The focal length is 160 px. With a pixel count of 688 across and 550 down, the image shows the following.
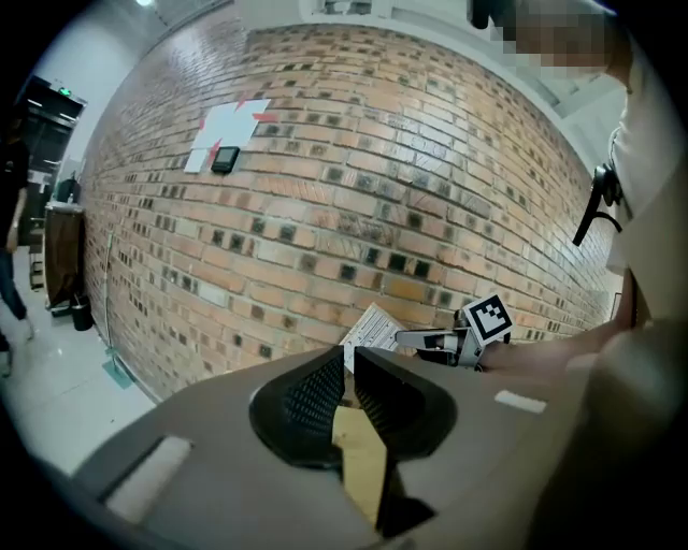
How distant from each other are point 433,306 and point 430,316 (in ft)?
0.099

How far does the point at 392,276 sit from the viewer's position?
1.390 feet

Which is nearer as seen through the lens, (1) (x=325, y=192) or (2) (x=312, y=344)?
(1) (x=325, y=192)

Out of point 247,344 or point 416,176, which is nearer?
point 416,176

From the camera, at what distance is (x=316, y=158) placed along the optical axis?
398mm

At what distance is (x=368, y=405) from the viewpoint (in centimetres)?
8.6

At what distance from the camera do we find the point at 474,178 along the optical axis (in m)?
0.395

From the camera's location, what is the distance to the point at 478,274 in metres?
0.421

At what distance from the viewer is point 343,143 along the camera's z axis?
393 millimetres

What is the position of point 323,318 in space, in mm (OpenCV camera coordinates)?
(-62, 132, 434)

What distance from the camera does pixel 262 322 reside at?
43.7cm

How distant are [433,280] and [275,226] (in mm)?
466

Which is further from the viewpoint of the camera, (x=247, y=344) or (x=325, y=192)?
(x=247, y=344)

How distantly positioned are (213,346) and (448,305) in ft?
2.593

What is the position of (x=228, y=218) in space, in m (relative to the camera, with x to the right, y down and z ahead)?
(-0.352, -0.157, 0.413)

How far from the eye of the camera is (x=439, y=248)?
16.38 inches

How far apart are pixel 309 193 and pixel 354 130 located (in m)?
0.241

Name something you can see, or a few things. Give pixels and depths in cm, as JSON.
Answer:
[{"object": "card", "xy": [372, 323], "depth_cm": 31.1}]
